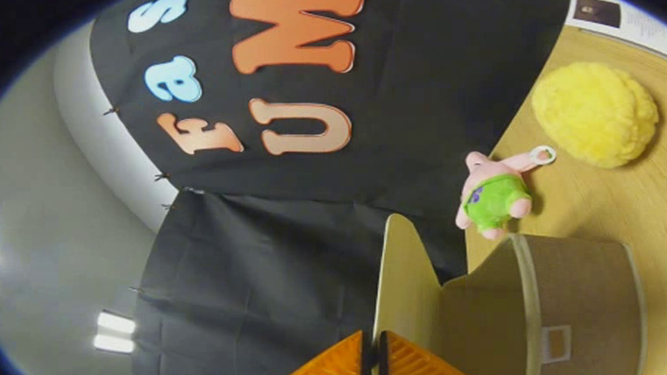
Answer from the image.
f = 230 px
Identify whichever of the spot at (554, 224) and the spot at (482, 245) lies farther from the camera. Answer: the spot at (482, 245)
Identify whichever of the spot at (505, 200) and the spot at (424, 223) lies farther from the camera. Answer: the spot at (424, 223)
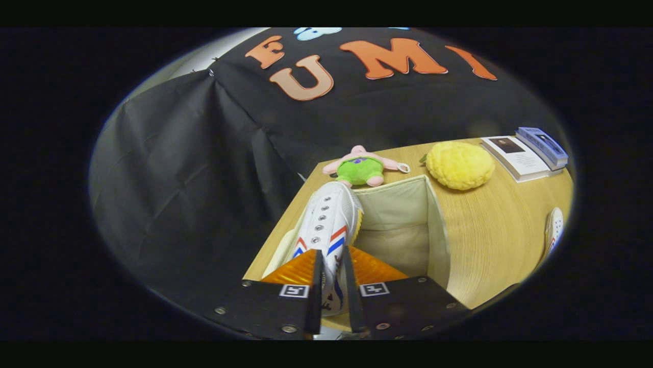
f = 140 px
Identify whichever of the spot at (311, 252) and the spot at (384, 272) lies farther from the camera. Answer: the spot at (311, 252)
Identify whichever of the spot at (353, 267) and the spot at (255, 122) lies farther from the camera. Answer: the spot at (255, 122)
